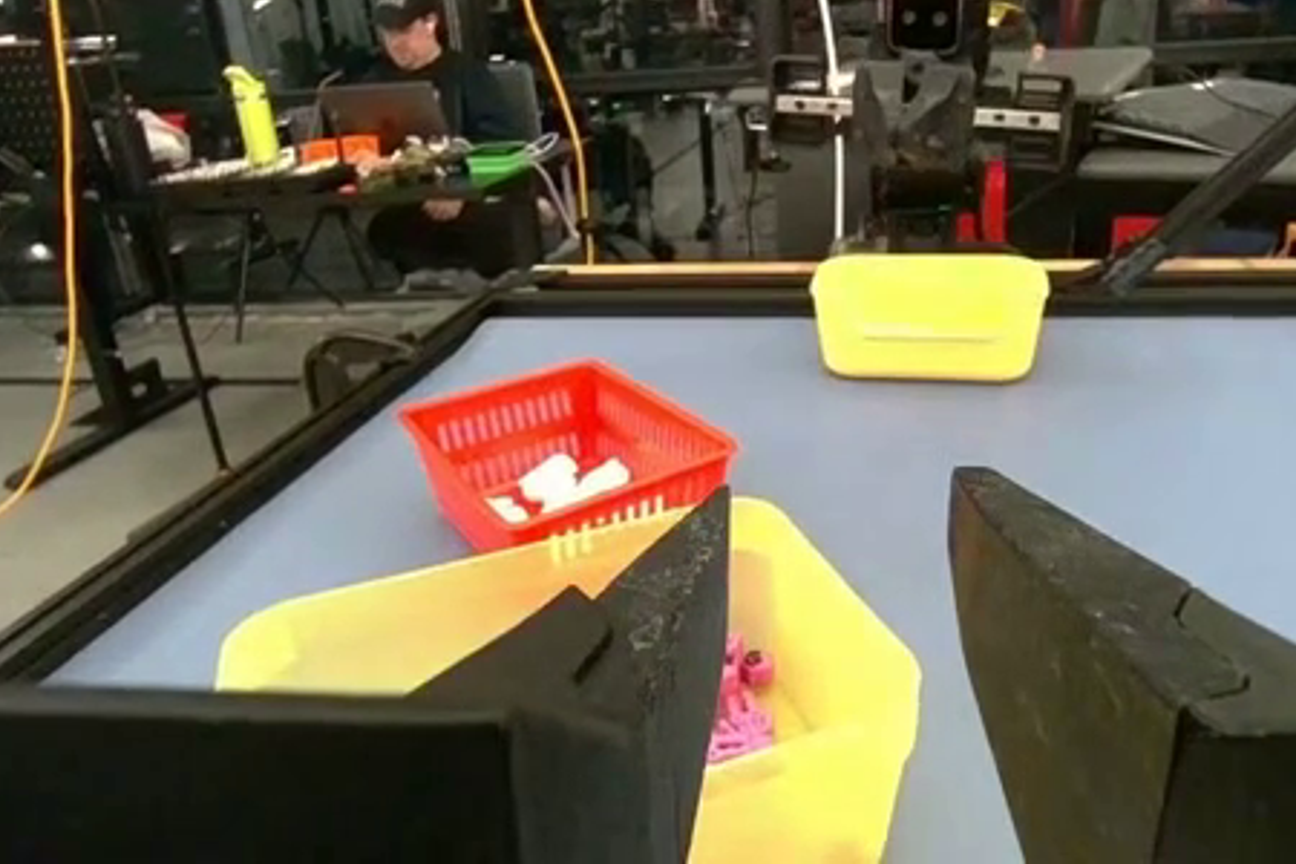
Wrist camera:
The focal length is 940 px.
(1) Robot gripper fingers open to 60 mm: is the yellow bin seen at (882, 306) too wide to fit between them? Return a boolean.
Solution: True
(2) If the robot picked up the red slotted plastic basket seen at (574, 407), which horizontal direction would it need to carry it to reach the yellow bin seen at (882, 306)?
Solution: Right.
